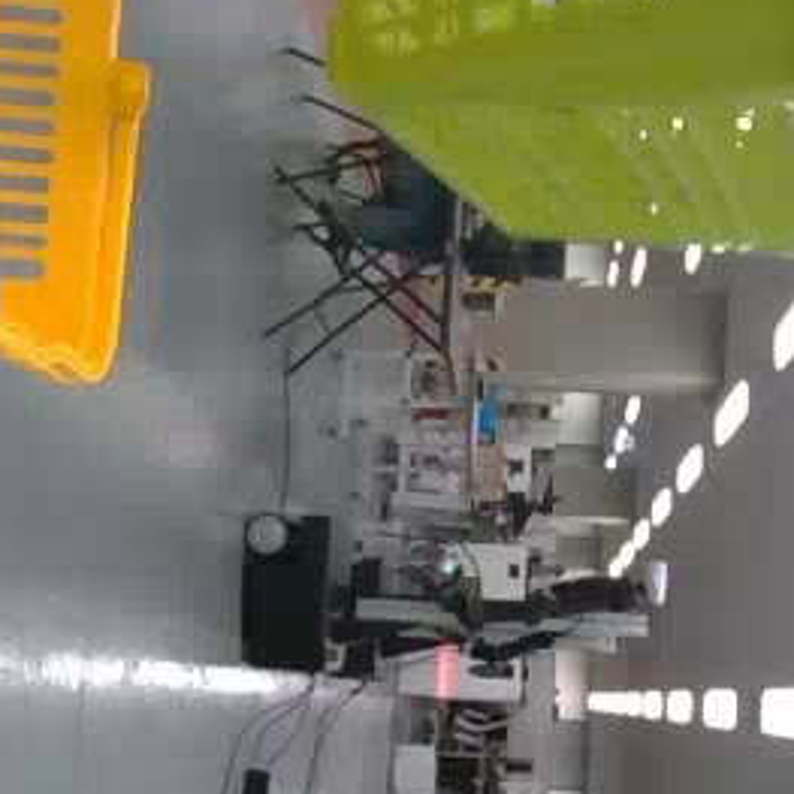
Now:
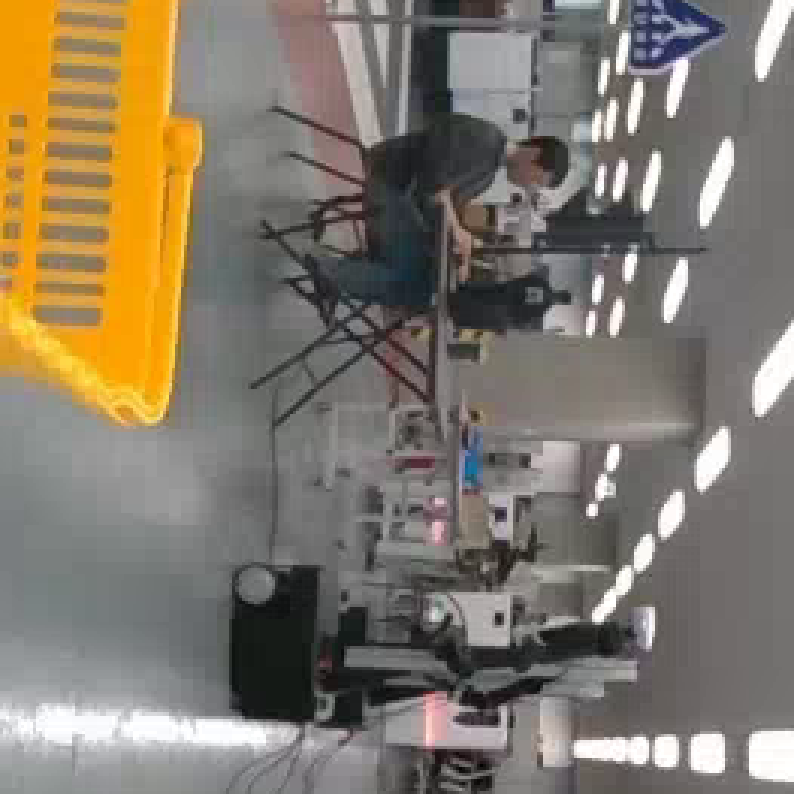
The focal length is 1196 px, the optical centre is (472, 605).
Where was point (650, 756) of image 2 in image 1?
[663, 711]
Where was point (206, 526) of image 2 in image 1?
[218, 474]
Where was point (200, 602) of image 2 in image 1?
[212, 550]
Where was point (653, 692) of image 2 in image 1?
[665, 648]
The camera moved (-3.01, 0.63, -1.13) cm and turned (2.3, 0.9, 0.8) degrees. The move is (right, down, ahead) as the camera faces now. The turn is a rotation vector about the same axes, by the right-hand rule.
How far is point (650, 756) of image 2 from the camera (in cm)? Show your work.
Same point in image 1: (663, 711)
Lens distortion: small
With the camera's turn undone = (663, 711) rotated by (-2.3, -0.9, -0.8) degrees = (646, 757)
Parallax in x = 646 − 650 = -4 px, too small to triangulate
Depth ≈ 907.1 cm
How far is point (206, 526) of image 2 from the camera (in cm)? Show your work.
Same point in image 1: (218, 474)
Lens distortion: small
With the camera's turn undone = (218, 474) rotated by (-2.3, -0.9, -0.8) degrees = (198, 526)
Parallax in x = 198 − 206 = -8 px, too small to triangulate
Depth ≈ 406.5 cm
